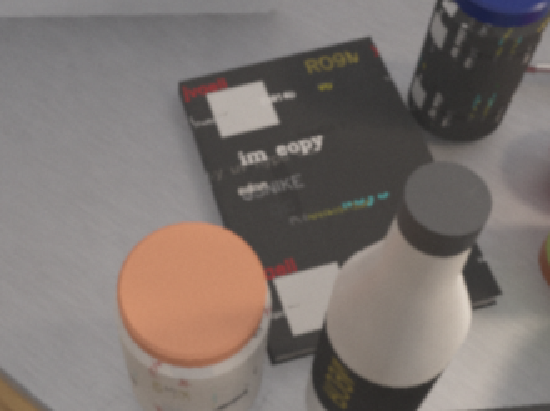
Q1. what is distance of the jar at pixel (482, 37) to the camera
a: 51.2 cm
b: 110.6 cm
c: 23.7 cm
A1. a

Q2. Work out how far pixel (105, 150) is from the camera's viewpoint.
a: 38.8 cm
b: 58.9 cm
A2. b

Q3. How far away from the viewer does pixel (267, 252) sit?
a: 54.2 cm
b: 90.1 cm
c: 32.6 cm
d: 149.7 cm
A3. a

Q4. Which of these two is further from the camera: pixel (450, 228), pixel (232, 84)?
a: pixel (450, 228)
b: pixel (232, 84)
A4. b

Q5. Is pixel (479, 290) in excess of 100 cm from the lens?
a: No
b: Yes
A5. a

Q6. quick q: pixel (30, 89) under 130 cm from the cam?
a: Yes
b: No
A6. a

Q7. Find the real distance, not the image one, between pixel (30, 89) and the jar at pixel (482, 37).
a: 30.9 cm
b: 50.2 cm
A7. a

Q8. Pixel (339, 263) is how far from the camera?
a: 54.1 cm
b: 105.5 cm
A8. a

